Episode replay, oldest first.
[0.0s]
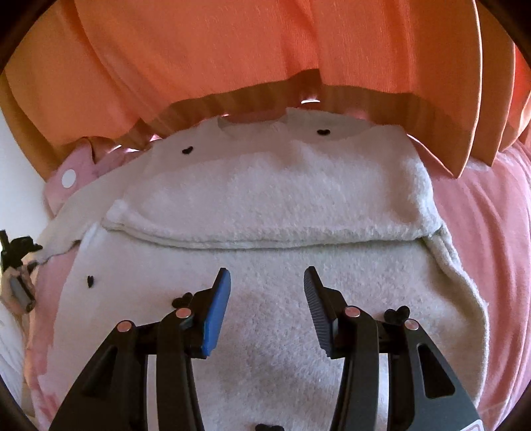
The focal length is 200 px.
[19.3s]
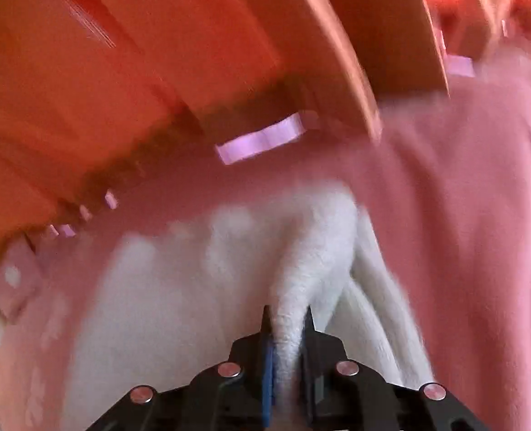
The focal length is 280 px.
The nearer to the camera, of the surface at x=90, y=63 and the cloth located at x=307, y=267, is the cloth located at x=307, y=267.
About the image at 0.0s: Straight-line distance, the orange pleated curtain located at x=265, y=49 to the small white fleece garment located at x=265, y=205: 24.0cm.
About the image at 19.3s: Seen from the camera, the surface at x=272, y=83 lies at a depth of 32.8cm.
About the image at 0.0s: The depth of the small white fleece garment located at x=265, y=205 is 21.4cm.
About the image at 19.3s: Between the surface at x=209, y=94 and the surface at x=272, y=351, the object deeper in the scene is the surface at x=209, y=94.
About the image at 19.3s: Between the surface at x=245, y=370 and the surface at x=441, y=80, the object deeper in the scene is the surface at x=441, y=80.
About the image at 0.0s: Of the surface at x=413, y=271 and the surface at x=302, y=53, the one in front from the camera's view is the surface at x=413, y=271.
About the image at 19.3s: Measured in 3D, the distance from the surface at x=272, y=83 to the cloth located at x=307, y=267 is 28.1cm.
